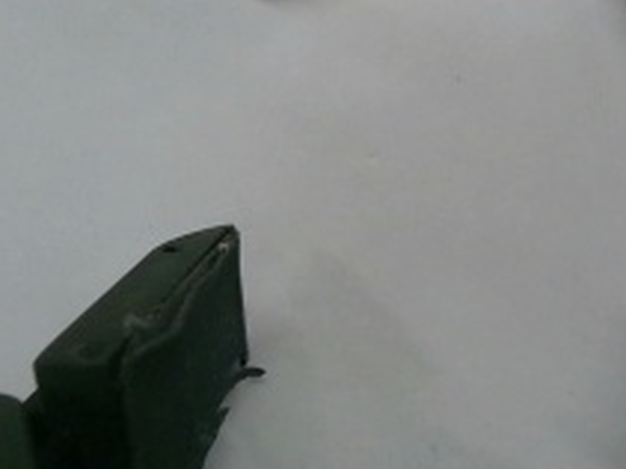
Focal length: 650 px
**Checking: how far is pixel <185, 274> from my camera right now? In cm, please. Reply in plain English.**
I'd say 7.6 centimetres.

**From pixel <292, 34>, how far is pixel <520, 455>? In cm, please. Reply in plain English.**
It comes to 9.6 centimetres.

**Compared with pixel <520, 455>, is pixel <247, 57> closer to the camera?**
nope

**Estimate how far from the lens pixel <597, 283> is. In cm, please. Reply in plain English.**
The depth is 10.3 centimetres.

